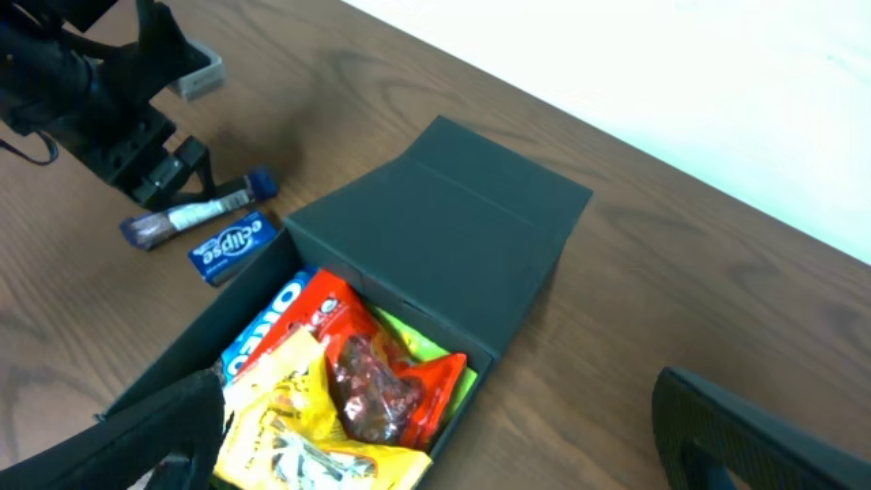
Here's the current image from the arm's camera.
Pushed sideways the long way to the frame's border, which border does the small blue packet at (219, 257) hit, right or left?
Right.
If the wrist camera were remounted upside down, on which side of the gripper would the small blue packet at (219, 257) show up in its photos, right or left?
Right.
